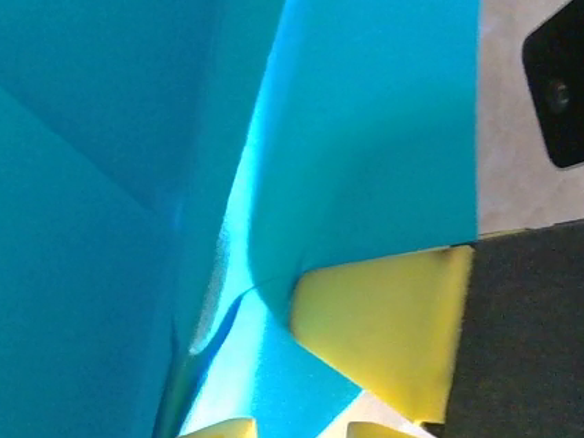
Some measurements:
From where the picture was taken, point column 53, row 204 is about 9.8 centimeters away.
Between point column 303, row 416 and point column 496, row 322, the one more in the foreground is point column 496, row 322.
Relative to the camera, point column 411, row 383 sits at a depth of 9.9 centimeters.
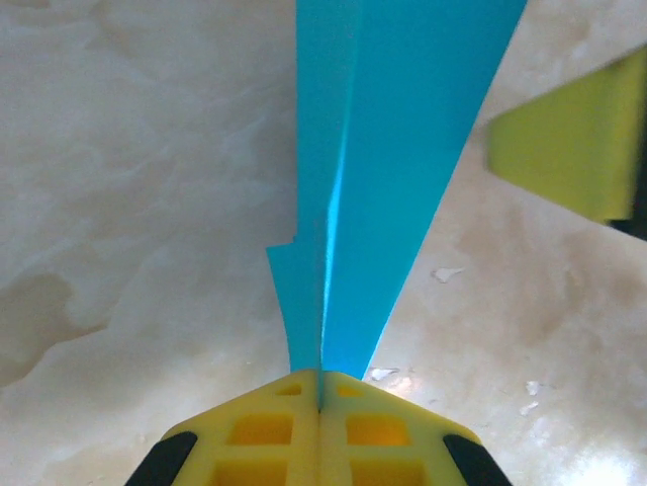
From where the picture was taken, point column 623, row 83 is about 7.2 centimeters away.
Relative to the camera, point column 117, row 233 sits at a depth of 13.6 centimeters.
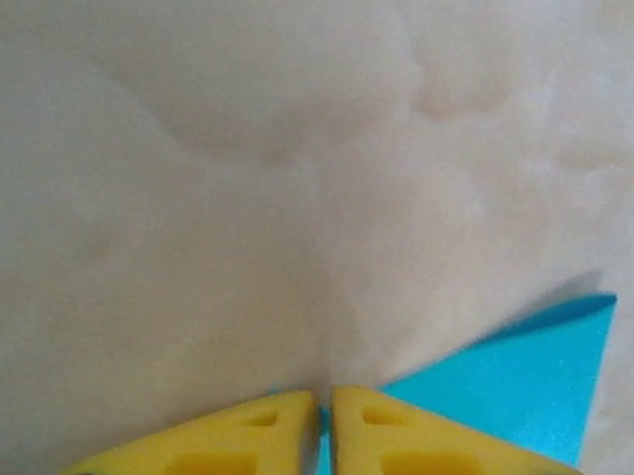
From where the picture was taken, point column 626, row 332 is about 14.6 centimeters away.
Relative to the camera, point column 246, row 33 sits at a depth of 6.7 centimeters.
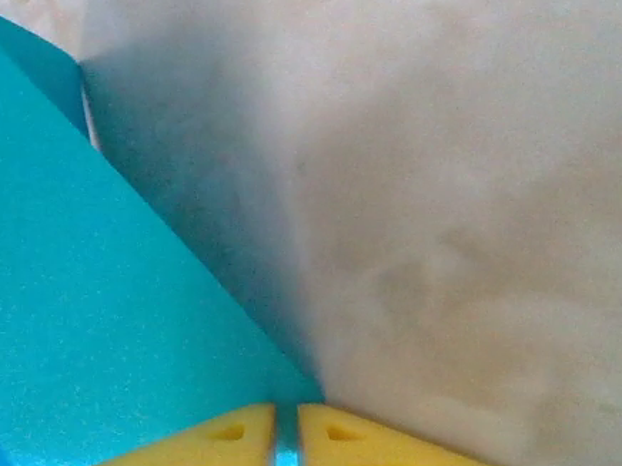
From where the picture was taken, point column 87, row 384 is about 9.2 centimeters away.
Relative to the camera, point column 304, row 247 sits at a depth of 8.8 centimeters.
